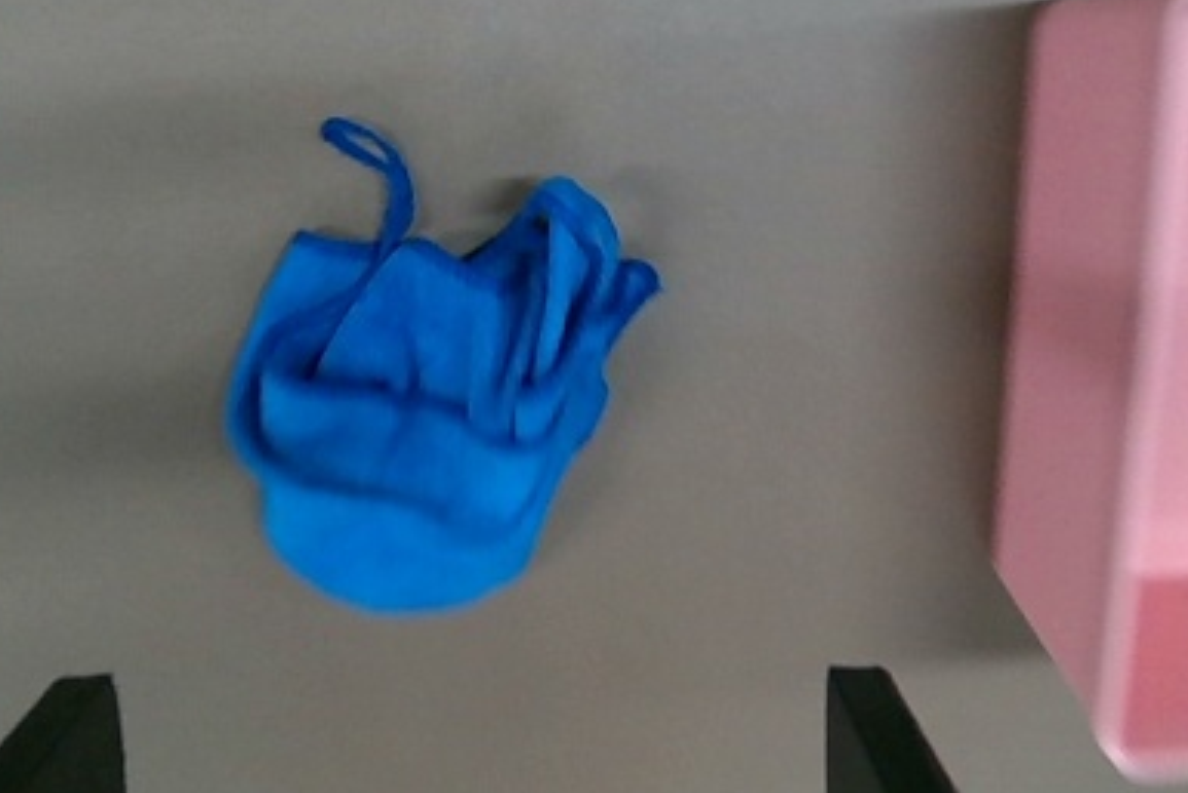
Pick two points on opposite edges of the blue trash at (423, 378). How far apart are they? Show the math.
Real size ≈ 11.9 cm
Edges: (256, 318), (587, 438)
Apparent size = √((587 − 256)² + (438 − 318)²) = 352 px
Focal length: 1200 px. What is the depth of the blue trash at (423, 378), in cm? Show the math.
Depth = focal length × real size ÷ apparent size = 1200 × 11.9 ÷ 352 = 40.6 cm
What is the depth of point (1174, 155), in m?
0.321
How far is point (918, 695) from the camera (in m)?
0.462
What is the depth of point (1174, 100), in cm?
31.8
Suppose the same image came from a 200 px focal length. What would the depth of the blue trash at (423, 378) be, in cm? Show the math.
Depth = focal length × real size ÷ apparent size = 200 × 11.9 ÷ 352 = 6.8 cm
